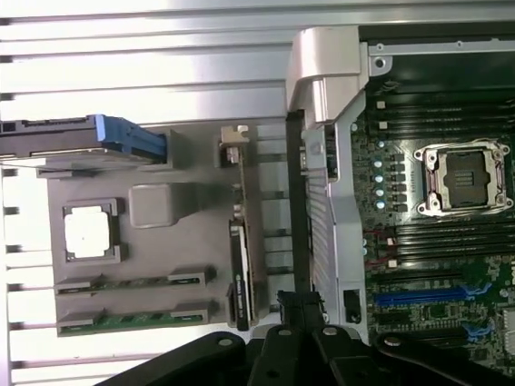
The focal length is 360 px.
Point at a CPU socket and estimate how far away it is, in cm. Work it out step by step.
Pixel: (463, 172)
Endpoints: (426, 180), (504, 176)
Apparent size = √((504 − 426)² + (180 − 176)²) = 78 px
Real size ≈ 8.3 cm
Depth = focal length × real size / apparent size = 360 × 8.3 / 78 = 38.3 cm
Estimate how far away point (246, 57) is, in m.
0.385
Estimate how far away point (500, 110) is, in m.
0.367
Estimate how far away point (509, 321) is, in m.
0.361
